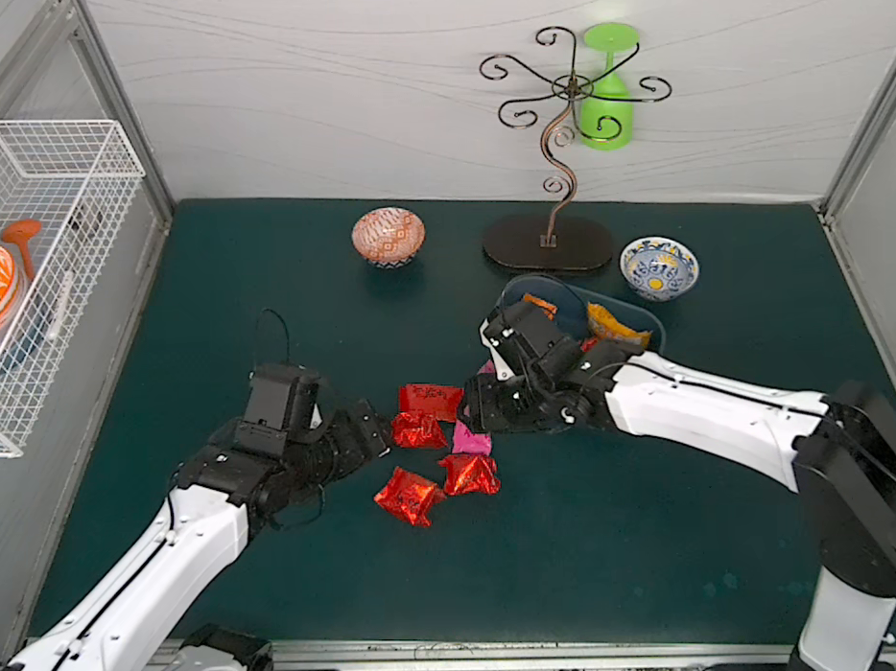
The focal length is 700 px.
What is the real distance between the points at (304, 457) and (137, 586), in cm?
22.6
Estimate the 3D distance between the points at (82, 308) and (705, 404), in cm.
59.3
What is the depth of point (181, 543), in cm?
52.4
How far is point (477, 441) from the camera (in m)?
0.93
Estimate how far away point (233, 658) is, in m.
0.65
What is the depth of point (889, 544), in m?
0.48
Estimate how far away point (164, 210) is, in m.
1.24
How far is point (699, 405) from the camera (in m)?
0.57
